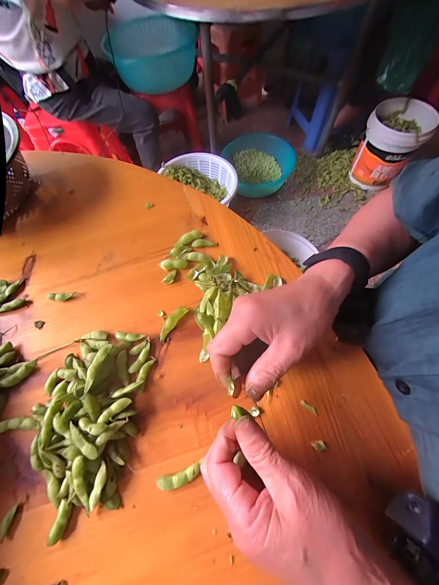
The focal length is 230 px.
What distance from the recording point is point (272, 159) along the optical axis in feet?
4.89

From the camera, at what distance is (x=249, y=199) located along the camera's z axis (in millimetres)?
1385

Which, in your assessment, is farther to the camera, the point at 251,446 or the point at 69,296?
the point at 69,296

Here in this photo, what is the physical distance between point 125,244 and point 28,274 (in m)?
0.14

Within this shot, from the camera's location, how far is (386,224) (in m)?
0.26

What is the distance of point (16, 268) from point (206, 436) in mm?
353

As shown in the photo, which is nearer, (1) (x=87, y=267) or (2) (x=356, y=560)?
(2) (x=356, y=560)

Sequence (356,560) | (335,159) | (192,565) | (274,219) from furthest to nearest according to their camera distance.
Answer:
1. (335,159)
2. (274,219)
3. (192,565)
4. (356,560)

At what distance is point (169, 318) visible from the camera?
11.05 inches

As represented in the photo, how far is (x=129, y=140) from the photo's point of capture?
1.39 m

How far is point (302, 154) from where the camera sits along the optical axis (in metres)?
1.60

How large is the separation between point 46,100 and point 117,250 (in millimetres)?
1067

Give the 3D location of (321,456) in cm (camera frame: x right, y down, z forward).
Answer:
(10.1, 16.2, 23.0)

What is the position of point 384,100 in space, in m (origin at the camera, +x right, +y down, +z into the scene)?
(0.912, -1.063, 1.288)

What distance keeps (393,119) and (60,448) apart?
198.4 centimetres

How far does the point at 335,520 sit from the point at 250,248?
0.28 meters

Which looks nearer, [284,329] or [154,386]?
[284,329]

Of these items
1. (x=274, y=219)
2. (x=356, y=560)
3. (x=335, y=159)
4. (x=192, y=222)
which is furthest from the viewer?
(x=335, y=159)

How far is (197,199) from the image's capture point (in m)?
0.37

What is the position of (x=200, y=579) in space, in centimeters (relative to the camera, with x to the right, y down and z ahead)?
(-1.6, 24.4, 19.8)

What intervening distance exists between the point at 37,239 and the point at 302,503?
0.45 metres

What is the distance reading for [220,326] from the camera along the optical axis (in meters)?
0.27

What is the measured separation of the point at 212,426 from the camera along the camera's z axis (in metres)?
0.24
